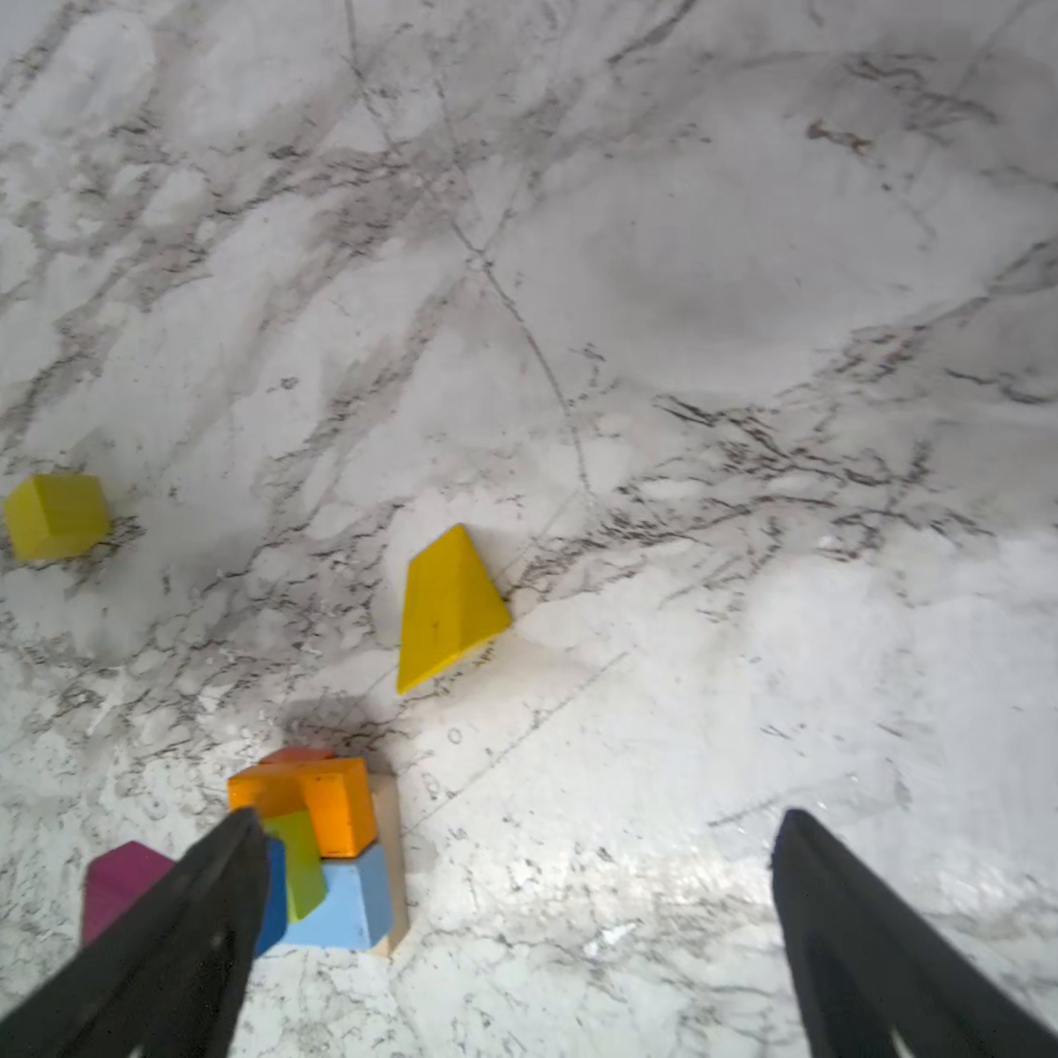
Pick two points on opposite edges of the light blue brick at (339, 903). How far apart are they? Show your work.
Real span: about 3.0 cm
Opposite edges: (336, 948), (343, 860)
Span in pixels = sqrt((343 - 336)^2 + (948 - 860)^2) = 88 px
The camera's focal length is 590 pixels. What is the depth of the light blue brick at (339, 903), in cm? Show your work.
Distance from the camera = focal length * real span / span in pixels = 590 * 3.0 / 88 = 20.1 cm
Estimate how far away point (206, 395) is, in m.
0.274
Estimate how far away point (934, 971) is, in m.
0.062
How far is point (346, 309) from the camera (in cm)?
24.2
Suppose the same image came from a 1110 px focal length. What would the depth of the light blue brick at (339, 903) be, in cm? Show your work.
Distance from the camera = focal length * real span / span in pixels = 1110 * 3.0 / 88 = 37.8 cm
